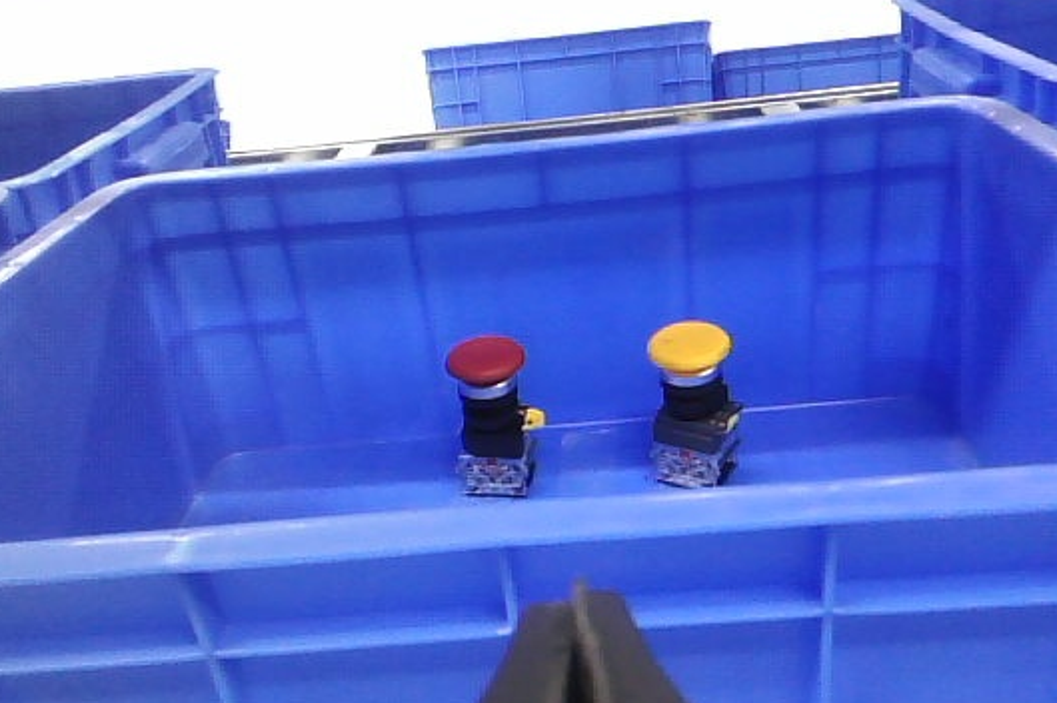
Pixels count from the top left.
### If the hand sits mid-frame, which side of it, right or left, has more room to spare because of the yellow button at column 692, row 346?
left

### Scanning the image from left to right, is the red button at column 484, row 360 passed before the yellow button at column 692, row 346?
yes

